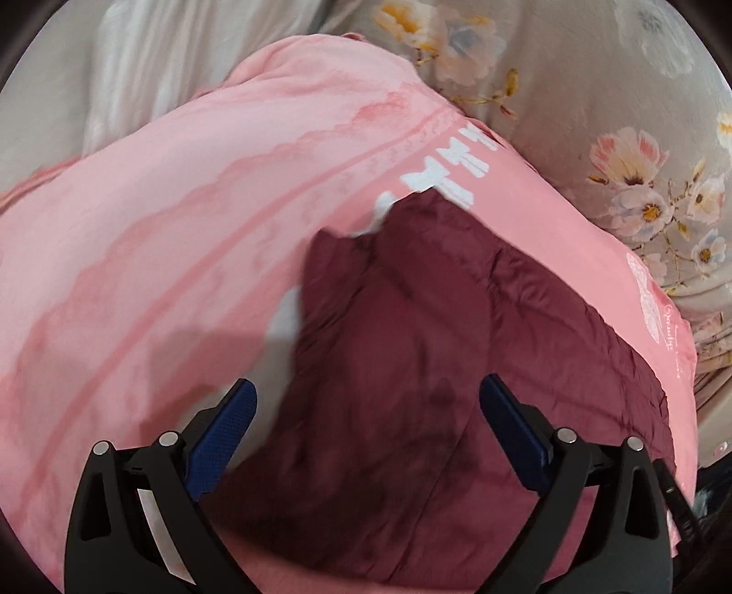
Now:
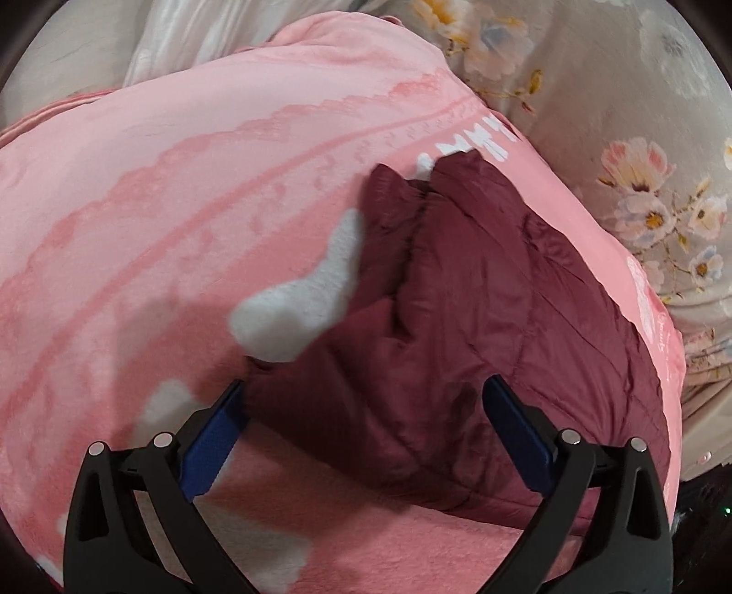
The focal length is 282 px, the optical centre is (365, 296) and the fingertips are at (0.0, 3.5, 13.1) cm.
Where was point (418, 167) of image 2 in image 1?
[376, 213]
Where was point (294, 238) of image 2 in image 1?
[229, 337]
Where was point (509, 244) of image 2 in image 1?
[468, 304]
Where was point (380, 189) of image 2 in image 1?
[319, 264]
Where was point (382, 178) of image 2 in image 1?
[322, 250]
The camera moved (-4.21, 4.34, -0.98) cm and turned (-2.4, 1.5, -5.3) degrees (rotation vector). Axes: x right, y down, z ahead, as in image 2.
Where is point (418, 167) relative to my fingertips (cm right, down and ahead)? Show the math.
Match in image 1: (376, 213)
Lens distortion: too large to triangulate
Estimated depth ~ 25.9 cm
Right of the camera ~ 5.4 cm
Down from the camera ~ -13.0 cm
Offset = (right, down, depth) - fingertips = (5.4, -13.0, 25.9) - (0.0, 3.5, 13.1) = (5.4, -16.5, 12.8) cm
Between the fingers? no
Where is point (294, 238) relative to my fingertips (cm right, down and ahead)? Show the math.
Match in image 1: (229, 337)
Lens distortion: too large to triangulate
Estimated depth ~ 15.8 cm
Right of the camera ~ -4.1 cm
Down from the camera ~ -3.4 cm
Offset = (right, down, depth) - fingertips = (-4.1, -3.4, 15.8) - (0.0, 3.5, 13.1) = (-4.1, -6.9, 2.7) cm
Between the fingers? no
